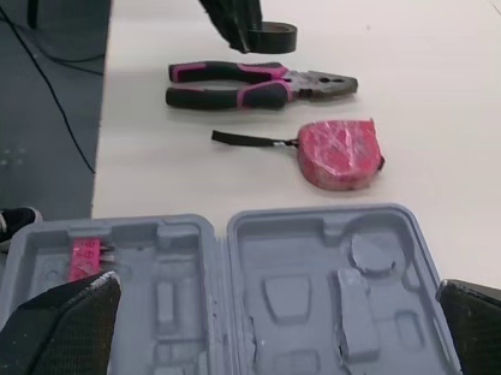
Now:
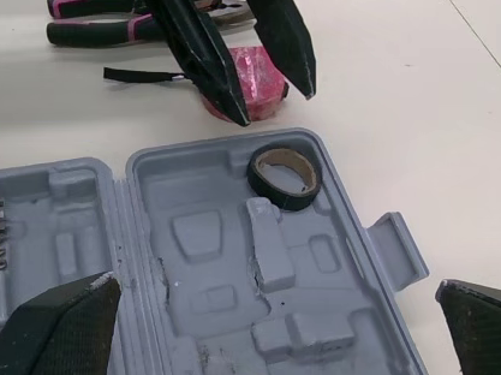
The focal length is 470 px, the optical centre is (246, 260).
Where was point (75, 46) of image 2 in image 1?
[189, 108]
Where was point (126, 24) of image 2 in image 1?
[237, 92]
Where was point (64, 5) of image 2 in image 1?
[183, 72]
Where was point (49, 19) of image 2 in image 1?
[169, 83]
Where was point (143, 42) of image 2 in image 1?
[250, 109]
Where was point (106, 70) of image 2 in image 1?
[214, 132]
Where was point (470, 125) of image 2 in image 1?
out of view
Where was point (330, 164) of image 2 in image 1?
[423, 241]
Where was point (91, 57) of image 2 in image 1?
[203, 119]
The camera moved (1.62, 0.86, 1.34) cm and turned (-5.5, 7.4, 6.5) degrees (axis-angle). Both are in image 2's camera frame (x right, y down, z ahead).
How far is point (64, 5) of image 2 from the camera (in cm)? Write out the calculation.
In image 1: (183, 72)
Lens distortion: too large to triangulate
Estimated depth ≈ 34.1 cm
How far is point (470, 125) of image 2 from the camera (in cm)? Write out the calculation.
In image 1: out of view, so can't triangulate
Estimated depth ≈ 33.8 cm
